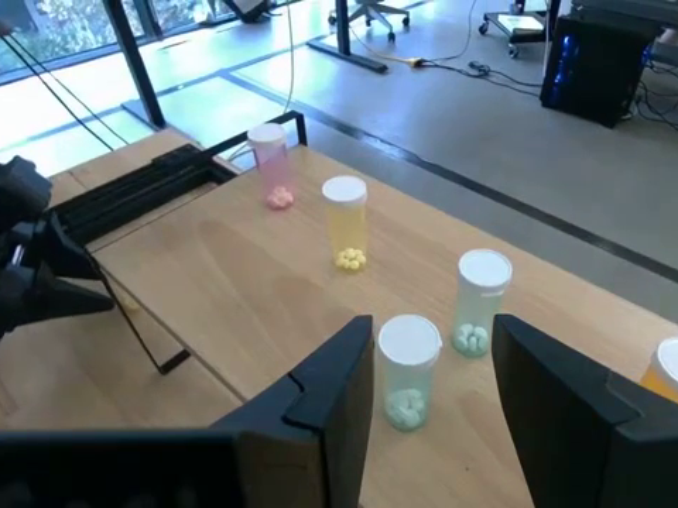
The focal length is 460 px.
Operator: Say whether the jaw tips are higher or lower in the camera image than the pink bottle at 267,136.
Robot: lower
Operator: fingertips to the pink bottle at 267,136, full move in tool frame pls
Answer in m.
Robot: left 0.101; up 0.021; forward 0.230
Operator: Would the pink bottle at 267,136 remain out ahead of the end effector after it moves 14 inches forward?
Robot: no
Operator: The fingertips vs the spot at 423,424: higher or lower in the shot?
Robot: higher
